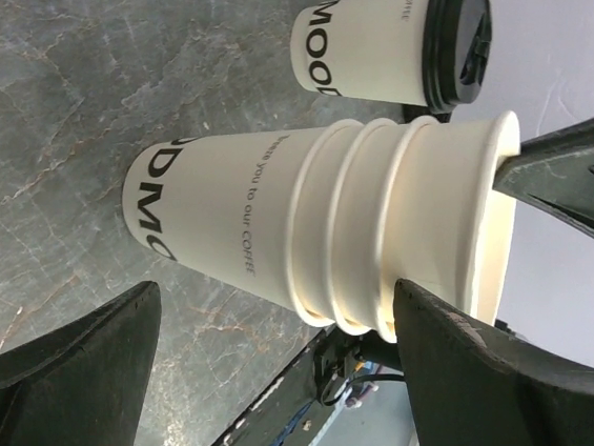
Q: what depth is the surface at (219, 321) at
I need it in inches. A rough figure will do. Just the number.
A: 12
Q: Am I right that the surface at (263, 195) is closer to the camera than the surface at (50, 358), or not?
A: no
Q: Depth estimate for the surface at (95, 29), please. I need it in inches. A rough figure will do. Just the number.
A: 8
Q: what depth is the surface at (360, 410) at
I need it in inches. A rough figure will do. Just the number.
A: 23
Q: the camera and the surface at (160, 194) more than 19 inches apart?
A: no
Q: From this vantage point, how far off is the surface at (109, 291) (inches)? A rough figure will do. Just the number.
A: 9
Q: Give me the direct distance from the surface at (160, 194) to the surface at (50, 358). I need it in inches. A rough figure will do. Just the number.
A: 5
